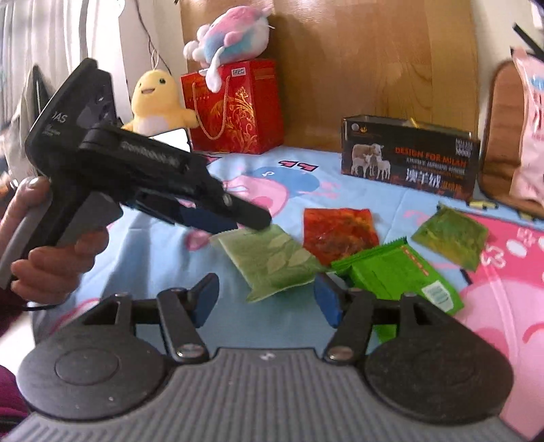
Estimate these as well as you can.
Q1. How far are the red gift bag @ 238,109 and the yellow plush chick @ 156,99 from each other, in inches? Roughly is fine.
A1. 7in or so.

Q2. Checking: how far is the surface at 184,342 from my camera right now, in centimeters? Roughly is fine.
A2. The surface at 184,342 sits about 6cm away.

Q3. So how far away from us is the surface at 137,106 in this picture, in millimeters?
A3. It's about 444mm away.

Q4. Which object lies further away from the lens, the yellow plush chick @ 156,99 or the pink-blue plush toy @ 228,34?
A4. The yellow plush chick.

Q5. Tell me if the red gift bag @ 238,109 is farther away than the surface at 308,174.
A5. Yes.

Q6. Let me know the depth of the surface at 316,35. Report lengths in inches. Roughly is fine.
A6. About 16in.

